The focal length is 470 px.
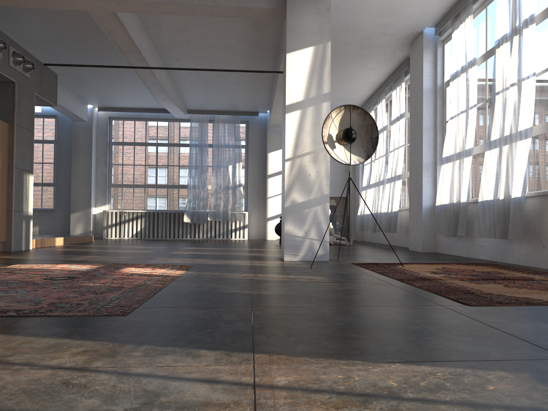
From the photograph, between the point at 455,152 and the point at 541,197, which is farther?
the point at 455,152

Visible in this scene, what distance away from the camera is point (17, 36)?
8910 mm

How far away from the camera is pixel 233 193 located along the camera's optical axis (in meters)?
14.5

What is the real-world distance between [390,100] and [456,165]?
520 cm

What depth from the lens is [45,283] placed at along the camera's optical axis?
3.50 m

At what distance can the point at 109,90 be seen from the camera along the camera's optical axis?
493 inches

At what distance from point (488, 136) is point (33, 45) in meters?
8.62

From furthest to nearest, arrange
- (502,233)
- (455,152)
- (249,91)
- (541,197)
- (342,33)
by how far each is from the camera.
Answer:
(249,91) > (342,33) > (455,152) > (502,233) > (541,197)

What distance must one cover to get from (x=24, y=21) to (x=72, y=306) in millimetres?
7703

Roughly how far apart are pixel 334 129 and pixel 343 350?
4334 mm

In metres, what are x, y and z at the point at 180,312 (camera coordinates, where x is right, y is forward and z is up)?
(-0.59, 2.48, -0.50)

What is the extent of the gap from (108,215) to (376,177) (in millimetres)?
8226

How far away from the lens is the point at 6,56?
7275mm

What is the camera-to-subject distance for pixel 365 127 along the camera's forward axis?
5.82m

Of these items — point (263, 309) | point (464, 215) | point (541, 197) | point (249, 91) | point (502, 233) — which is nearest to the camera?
point (263, 309)

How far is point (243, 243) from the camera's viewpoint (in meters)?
11.5

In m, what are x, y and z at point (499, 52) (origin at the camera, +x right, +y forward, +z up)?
(2.73, 6.31, 2.17)

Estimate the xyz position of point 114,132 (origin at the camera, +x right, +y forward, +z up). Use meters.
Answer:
(-5.53, 14.59, 2.57)

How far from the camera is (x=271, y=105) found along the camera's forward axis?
13051mm

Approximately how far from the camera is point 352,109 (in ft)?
18.8

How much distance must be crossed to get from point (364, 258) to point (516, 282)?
2.99m

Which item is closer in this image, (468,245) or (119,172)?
(468,245)

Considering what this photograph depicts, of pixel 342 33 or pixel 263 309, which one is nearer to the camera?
pixel 263 309
